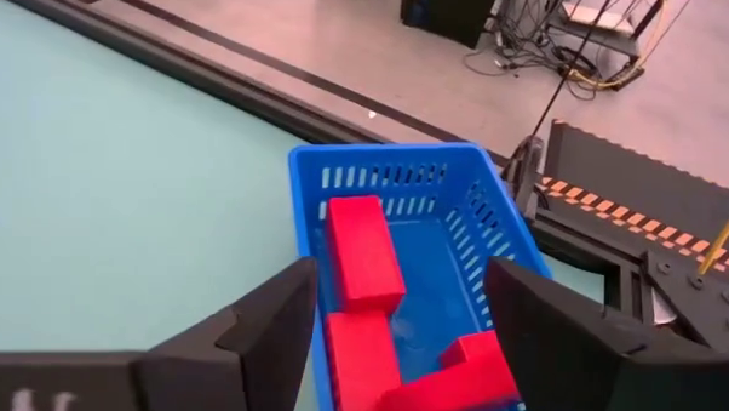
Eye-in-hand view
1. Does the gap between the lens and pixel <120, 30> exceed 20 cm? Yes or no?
Yes
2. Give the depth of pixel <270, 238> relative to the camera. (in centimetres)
Maybe 22.7 cm.
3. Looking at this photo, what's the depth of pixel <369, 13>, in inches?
Estimated at 87.8 in.
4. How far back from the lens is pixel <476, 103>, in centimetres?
That's 187.8 cm.
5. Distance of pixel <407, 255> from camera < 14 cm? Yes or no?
No
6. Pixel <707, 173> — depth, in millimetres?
1806 mm.
